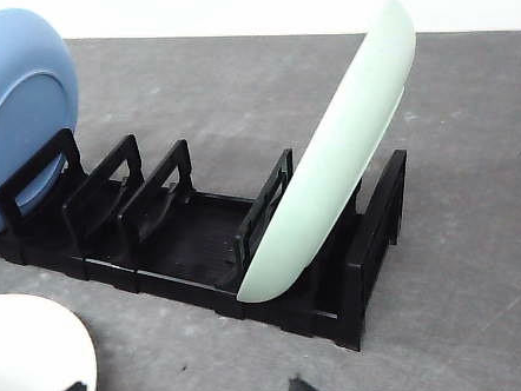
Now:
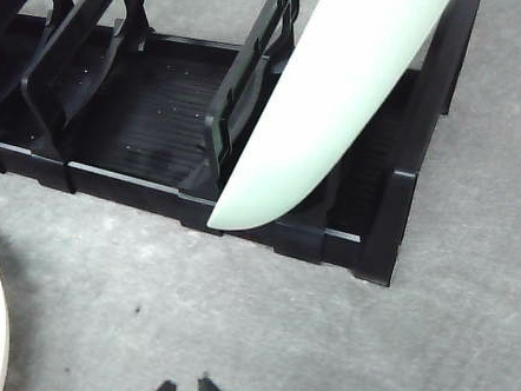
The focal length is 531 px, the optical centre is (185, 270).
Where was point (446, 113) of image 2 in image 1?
[394, 243]
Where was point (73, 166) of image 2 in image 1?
[140, 273]
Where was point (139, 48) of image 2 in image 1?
[185, 201]
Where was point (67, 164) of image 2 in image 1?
[136, 271]
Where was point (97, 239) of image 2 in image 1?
[154, 322]
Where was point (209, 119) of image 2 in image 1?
[237, 237]
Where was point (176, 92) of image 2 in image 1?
[210, 229]
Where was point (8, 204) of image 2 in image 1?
[91, 300]
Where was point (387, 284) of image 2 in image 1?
[358, 349]
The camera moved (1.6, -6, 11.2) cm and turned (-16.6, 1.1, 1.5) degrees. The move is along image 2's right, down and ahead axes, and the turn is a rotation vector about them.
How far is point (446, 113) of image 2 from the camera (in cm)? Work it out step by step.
Match in image 1: (394, 243)
Lens distortion: small
Without the rotation = (394, 243) rotated by (16.6, -1.1, -1.5) degrees = (392, 77)
Disparity in x = 392 − 446 = -54 px
Pixels from centre = 392 − 185 = 207 px
Depth = (focal length × move right − pixels from centre × move ahead) ÷ disparity = (531 × 1.6 − 207 × 11.2) ÷ (-54) = (849.6 − 2318.4) ÷ (-54) = -1468.8 ÷ (-54) = 27.2 cm
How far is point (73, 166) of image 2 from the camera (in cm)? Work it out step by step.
Match in image 1: (140, 273)
Lens distortion: small
Without the rotation = (140, 273) rotated by (16.6, -1.1, -1.5) degrees = (126, 116)
Disparity in x = 126 − 73 = 53 px
Pixels from centre = 126 − 185 = -59 px
Depth = (focal length × move right − pixels from centre × move ahead) ÷ disparity = (531 × 1.6 − (-59) × 11.2) ÷ 53 = (849.6 − (-660.8)) ÷ 53 = 1510.4 ÷ 53 = 28.5 cm
